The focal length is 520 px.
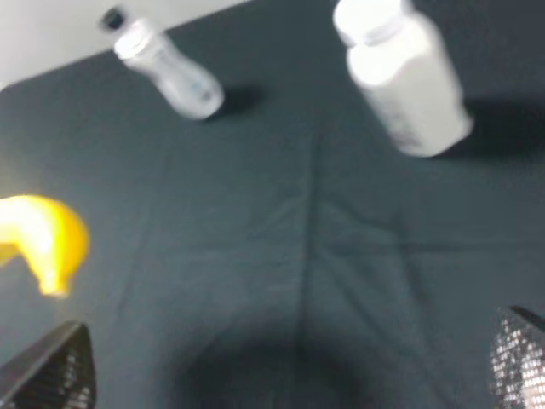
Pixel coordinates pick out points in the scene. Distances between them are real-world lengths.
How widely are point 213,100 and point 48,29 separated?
369 mm

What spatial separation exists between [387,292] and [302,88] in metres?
0.24

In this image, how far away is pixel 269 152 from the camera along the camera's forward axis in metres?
0.52

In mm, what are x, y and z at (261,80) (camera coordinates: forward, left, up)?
(577, 15, 139)

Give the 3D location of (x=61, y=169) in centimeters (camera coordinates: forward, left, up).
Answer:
(69.0, 28.0, 4.7)

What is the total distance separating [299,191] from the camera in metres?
0.48

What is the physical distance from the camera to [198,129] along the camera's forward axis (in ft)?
1.94

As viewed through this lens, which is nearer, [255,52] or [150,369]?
[150,369]

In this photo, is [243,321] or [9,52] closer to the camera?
[243,321]

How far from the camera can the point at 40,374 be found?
0.10 m

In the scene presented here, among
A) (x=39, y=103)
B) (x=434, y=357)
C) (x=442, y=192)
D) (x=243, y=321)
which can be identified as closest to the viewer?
(x=434, y=357)

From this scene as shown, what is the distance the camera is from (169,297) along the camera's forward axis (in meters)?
0.51

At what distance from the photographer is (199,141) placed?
58.0 cm

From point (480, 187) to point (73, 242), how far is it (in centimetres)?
29.3

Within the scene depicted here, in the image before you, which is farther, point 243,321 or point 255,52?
point 255,52

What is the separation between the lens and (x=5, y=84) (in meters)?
0.91

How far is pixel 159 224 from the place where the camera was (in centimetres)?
55.2

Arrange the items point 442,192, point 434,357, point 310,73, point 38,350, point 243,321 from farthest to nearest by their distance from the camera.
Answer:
1. point 310,73
2. point 243,321
3. point 442,192
4. point 434,357
5. point 38,350

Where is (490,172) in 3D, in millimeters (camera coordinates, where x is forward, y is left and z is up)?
(399, -165, 25)

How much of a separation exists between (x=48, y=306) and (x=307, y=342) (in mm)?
329

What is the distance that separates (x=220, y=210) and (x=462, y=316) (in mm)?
251

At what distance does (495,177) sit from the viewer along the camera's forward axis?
0.40 m

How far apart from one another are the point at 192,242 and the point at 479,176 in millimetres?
273
